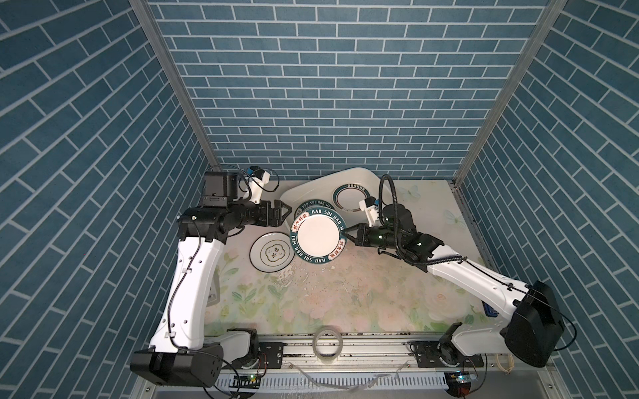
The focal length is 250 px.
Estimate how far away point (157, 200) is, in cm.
78.9
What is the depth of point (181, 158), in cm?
92.5
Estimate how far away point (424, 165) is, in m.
1.207
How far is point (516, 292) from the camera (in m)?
0.446
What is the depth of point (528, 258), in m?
0.830
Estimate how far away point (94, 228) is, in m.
0.577
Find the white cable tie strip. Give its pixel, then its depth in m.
(396, 374), 0.725 m
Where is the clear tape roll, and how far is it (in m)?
(324, 360), 0.723 m
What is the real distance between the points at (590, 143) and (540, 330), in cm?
53.6
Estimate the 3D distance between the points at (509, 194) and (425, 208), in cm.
32.3
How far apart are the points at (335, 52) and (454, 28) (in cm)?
37.7
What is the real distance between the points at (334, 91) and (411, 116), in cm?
32.9
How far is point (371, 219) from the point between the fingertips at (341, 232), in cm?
11.0
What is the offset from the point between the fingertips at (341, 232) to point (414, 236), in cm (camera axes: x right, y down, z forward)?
17.7, -0.7, -14.9
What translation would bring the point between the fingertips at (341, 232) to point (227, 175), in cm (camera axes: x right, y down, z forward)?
-25.0, -14.9, -24.7
